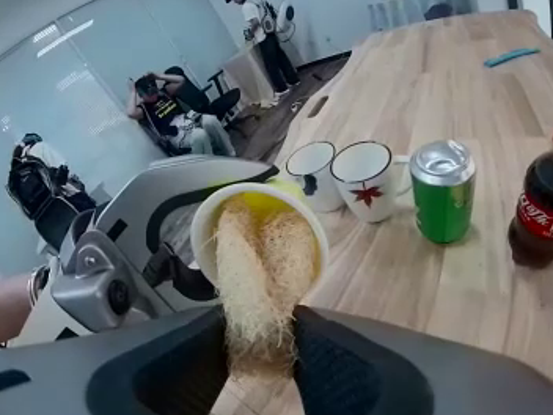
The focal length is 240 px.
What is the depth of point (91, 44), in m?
2.103
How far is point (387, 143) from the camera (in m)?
0.410
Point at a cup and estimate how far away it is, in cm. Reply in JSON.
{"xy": [363, 165], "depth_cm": 27.4}
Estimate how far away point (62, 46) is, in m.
1.891
